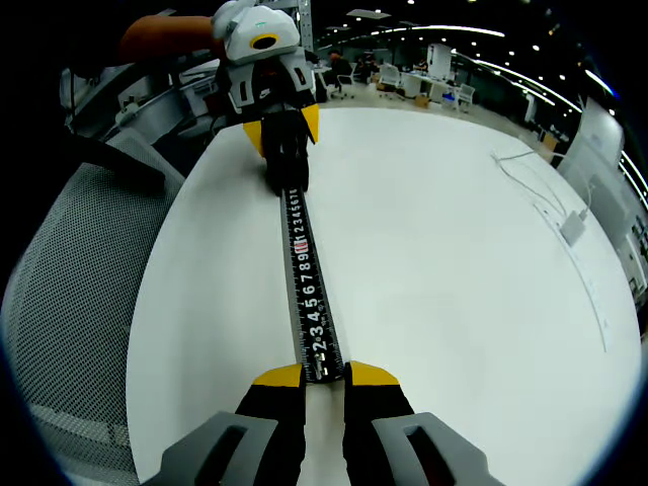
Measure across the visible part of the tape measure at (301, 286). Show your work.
Physical size: about 2.6 cm
Edge pixels: (287, 290), (323, 281)
Apparent size = sqrt((323 - 287)^2 + (290 - 281)^2) = 37 px
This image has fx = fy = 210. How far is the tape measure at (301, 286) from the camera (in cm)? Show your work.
Distance from the camera = focal length * physical size / apparent size = 210 * 2.6 / 37 = 14.8 cm
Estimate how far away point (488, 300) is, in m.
0.14
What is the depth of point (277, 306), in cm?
14.9
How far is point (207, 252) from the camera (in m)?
0.18
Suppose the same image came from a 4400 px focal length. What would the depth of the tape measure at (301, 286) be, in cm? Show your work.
Distance from the camera = focal length * physical size / apparent size = 4400 * 2.6 / 37 = 309.2 cm
